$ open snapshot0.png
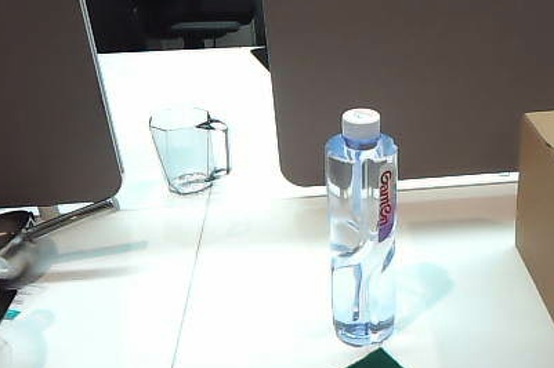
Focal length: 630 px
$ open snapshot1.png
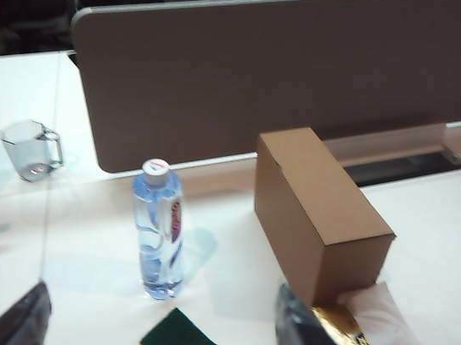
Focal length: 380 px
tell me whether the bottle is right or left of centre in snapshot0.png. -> Right.
